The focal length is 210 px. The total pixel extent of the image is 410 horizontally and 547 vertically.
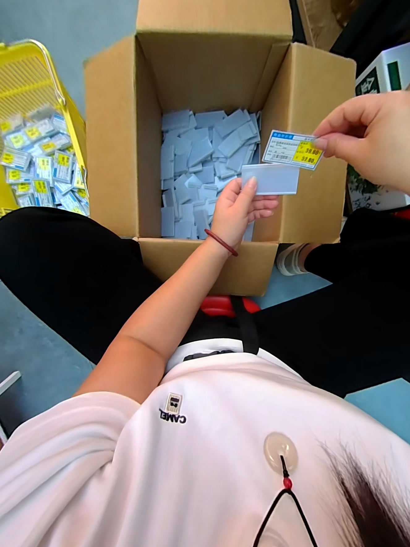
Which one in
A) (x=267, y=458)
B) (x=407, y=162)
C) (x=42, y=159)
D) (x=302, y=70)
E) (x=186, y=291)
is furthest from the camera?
(x=42, y=159)

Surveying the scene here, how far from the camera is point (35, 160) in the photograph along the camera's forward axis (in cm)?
58.5

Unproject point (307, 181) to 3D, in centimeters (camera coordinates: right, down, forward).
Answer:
(19.6, -17.6, 40.6)

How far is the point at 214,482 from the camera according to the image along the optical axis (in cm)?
14.6

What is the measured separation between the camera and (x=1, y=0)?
2.095 ft

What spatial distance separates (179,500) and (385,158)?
0.318m

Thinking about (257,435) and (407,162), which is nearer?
(257,435)

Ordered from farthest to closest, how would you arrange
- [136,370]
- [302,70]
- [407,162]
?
[302,70] → [136,370] → [407,162]

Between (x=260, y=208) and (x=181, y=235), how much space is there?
306 mm

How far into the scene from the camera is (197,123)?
1.878 feet

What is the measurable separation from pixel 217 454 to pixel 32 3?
117.5 centimetres

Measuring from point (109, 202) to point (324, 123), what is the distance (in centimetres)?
38.0

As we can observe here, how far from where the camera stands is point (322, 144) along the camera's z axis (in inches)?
10.06

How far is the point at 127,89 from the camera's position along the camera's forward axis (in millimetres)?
384

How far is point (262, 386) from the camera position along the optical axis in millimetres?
198

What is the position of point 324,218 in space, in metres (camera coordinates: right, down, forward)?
(0.241, -0.110, 0.429)

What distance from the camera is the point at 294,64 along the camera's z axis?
0.371 metres

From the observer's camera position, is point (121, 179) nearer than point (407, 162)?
No

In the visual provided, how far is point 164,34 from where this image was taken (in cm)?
37.4

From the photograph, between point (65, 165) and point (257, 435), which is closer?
point (257, 435)

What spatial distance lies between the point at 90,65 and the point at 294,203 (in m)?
0.482

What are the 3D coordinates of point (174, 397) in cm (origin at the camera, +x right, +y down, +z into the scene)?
(-2.6, 10.6, 18.2)

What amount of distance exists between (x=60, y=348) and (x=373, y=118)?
951 mm
